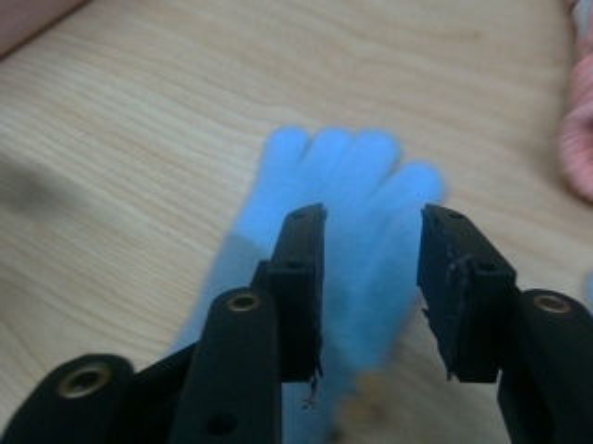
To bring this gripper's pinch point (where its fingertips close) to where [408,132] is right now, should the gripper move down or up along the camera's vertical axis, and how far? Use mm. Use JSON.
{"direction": "up", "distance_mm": 47}

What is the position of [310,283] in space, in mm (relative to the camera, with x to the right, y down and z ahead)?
(3, 11, 73)

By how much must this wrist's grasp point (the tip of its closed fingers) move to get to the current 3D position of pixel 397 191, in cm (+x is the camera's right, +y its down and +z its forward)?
(2.0, -1.8, 4.0)

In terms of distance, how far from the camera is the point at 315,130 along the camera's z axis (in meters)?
0.184

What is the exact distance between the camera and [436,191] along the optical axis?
0.502 ft

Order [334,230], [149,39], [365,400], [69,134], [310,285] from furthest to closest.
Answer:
[149,39], [69,134], [334,230], [365,400], [310,285]

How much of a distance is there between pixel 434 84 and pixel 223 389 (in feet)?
0.590

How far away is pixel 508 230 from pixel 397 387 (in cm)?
7.3

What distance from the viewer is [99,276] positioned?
0.527 feet

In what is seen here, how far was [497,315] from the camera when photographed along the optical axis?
0.069 m

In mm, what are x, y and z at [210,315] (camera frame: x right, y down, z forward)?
(-14, 16, 69)

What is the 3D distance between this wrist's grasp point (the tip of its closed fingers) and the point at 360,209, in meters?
0.038

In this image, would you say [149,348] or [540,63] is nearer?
[149,348]

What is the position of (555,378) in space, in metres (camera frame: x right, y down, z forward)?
(0.034, 0.021, 0.050)

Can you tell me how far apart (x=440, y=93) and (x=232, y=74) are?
10.4cm

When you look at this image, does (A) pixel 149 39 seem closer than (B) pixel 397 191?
No

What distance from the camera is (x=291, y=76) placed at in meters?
0.204

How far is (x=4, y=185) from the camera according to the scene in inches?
7.49

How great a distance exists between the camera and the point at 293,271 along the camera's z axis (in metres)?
0.072

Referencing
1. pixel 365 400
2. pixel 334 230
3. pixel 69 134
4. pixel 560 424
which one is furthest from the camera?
pixel 69 134

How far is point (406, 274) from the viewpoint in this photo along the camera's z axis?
0.441ft

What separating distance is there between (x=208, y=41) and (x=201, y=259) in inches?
5.24

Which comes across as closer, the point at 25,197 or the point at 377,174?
the point at 377,174

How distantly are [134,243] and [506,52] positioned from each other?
0.648 feet

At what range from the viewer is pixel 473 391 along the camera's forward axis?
122 mm

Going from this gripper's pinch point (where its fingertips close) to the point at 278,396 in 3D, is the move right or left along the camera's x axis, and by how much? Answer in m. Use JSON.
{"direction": "left", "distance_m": 0.021}
